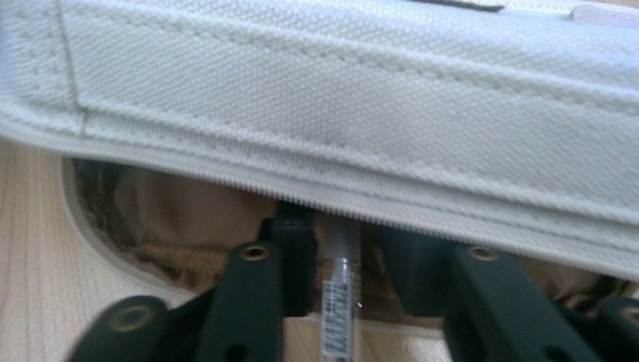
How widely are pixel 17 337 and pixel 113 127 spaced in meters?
0.11

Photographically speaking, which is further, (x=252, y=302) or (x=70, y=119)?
(x=70, y=119)

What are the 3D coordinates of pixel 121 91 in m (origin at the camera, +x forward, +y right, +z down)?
(0.073, -0.044, -0.020)

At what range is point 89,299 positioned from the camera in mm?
126

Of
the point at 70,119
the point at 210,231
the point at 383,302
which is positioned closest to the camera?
the point at 70,119

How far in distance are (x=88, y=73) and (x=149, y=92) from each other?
0.050 ft

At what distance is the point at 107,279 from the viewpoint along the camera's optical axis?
129 millimetres

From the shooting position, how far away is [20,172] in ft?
0.50

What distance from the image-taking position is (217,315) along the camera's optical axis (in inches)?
2.09

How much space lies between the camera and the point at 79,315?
0.12 metres

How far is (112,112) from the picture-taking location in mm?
74

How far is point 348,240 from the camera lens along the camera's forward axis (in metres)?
0.09

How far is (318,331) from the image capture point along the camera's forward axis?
0.10 m

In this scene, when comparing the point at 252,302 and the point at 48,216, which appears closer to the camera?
the point at 252,302

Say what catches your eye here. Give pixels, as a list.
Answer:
- slim clear-barrelled pen (338, 294)

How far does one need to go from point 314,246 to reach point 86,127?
0.06m

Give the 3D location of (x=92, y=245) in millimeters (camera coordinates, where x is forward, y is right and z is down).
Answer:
(120, -84, 24)
